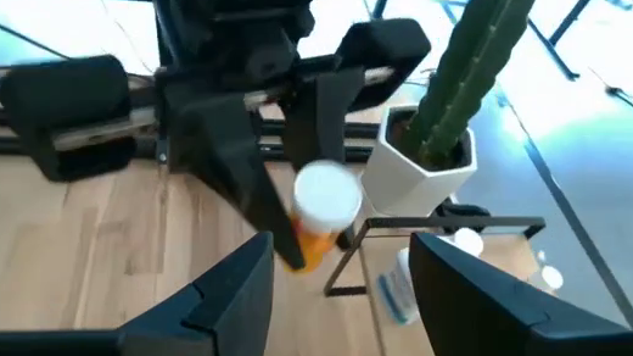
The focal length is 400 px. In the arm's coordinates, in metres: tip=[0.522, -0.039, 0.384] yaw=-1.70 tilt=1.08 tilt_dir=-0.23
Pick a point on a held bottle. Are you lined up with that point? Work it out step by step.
Held bottle: at (318, 209)
Going straight down, the gripper lands: below the image
Offset right in the image ≈ -0.004 m
Offset up in the image ≈ 0.025 m
Image right, in the arm's axes = (cos(yaw), sin(yaw)) = (cos(-1.70), sin(-1.70)) = (-0.129, -0.992)
Image up, in the arm's axes = (-sin(yaw), cos(yaw)) = (0.992, -0.129)
Move = offset right × image right + offset up × image up = -0.004 × (-0.129, -0.992) + 0.025 × (0.992, -0.129) = (0.025, 0.001) m
New position = tip + move = (0.522, -0.039) + (0.025, 0.001) = (0.547, -0.038) m
Distance to move = √(0.025² + 0.001²) = 0.025 m
Lined up (within 0.02 m)? 0.025 ≥ 0.02, so no
